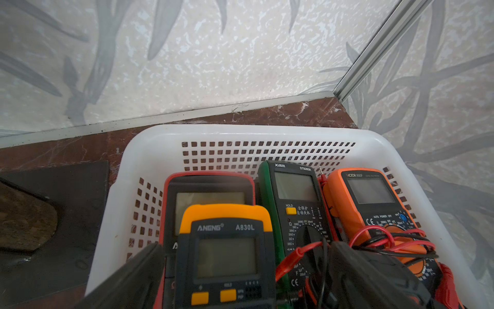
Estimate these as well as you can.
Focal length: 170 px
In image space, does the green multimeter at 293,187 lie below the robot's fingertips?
no
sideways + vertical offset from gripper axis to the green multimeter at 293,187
right: 6 centimeters, down: 5 centimeters
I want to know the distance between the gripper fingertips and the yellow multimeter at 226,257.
3 centimeters
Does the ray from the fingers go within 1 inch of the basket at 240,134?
yes
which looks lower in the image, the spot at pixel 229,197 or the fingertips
the fingertips
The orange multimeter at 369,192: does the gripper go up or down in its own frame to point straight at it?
down
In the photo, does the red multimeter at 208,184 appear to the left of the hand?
yes
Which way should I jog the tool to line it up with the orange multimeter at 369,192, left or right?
right
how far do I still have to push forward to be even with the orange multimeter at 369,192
11 centimeters
